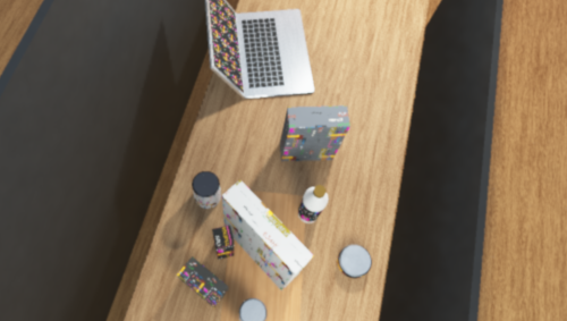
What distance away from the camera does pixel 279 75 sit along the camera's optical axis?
1.454 meters

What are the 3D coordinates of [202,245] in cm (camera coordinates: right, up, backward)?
(-22.2, -23.3, -123.9)

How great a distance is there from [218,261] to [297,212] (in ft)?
0.847

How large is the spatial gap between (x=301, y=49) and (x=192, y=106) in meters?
0.799

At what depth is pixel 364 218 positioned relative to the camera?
1.316m

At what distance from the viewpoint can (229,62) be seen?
1.361 metres

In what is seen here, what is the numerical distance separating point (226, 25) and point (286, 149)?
45.2 centimetres

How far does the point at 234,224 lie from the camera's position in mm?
1103

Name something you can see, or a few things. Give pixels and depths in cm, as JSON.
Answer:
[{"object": "laptop", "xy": [257, 49], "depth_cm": 148.4}, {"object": "can", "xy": [252, 313], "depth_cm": 107.1}, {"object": "box", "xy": [263, 236], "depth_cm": 96.3}]

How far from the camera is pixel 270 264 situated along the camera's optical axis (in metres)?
1.089

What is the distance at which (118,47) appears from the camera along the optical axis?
1.195 metres

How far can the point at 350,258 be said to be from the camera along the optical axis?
4.049ft

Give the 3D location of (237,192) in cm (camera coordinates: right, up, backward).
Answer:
(-10.1, -6.9, -99.4)

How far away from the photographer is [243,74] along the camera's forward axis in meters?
1.444

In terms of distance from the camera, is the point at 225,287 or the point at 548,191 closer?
the point at 225,287

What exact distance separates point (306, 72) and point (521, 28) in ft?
5.082

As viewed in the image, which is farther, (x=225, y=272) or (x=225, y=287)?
(x=225, y=272)
